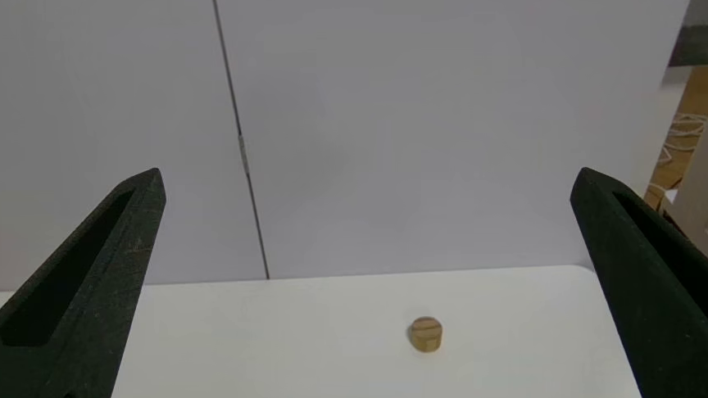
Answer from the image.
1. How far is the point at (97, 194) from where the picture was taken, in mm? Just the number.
557
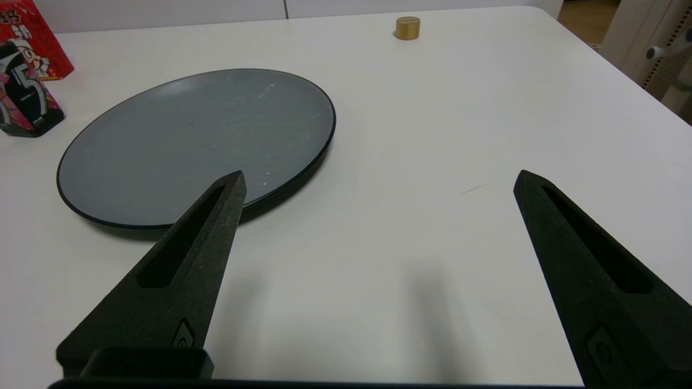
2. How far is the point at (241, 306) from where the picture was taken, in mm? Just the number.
197
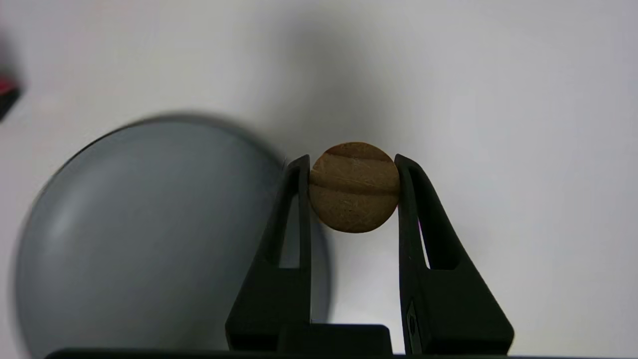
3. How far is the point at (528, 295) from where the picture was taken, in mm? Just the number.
246
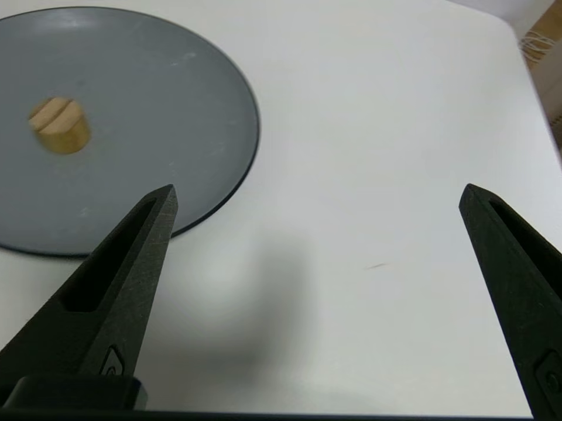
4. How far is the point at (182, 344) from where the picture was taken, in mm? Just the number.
214
